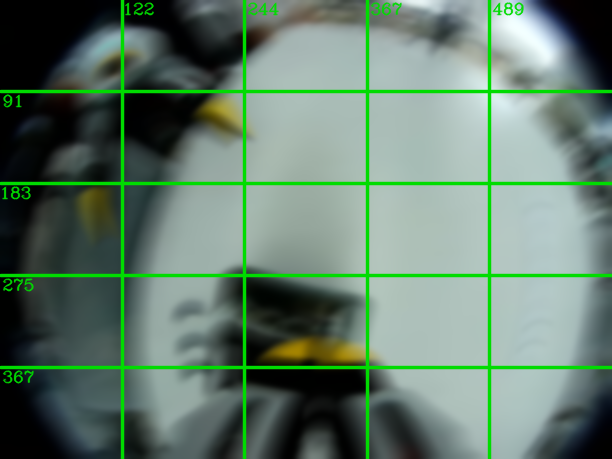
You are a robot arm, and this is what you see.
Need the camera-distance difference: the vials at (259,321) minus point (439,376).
-22mm

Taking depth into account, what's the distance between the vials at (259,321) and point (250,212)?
119mm

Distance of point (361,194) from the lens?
206mm

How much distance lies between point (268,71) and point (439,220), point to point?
375mm

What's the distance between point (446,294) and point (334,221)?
145mm

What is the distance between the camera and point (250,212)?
210mm

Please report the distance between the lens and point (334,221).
202mm

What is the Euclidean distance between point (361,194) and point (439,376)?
228mm

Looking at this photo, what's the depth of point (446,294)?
180mm

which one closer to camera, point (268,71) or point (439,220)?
Point (439,220)

